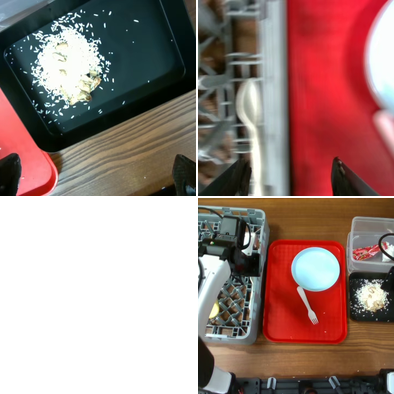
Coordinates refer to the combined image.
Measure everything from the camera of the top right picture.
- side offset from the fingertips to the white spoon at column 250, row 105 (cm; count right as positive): -4.8
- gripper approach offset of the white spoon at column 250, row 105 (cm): 12.4
